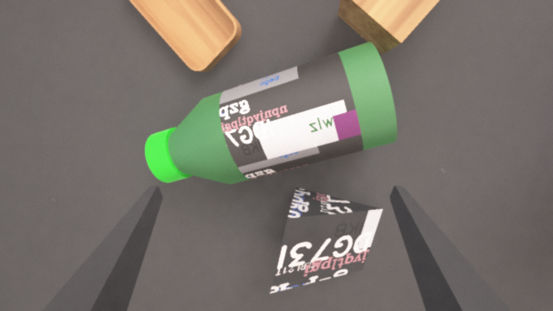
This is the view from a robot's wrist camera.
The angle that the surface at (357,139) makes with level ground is 39°.
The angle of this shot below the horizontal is 74°.
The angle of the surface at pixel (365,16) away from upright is 1°.
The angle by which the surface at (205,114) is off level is 39°.
